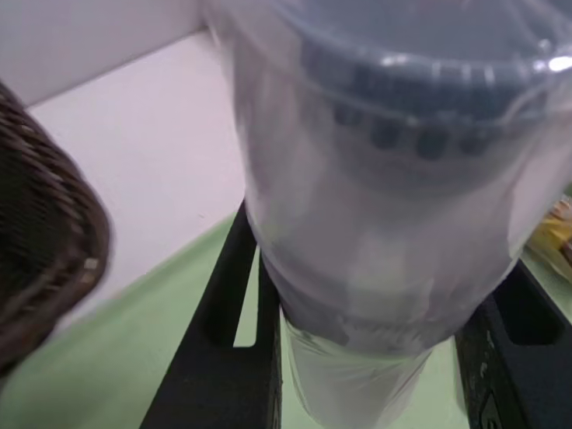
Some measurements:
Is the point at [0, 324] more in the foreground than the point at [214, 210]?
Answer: Yes
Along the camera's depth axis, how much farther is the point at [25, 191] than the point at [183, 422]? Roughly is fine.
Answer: Around 0.15 m
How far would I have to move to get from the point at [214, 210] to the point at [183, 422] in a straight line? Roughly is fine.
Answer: Around 0.25 m
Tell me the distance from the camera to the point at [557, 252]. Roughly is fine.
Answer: Around 0.32 m
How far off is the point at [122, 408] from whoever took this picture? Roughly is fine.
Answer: Around 0.27 m
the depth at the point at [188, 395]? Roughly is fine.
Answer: Around 0.10 m
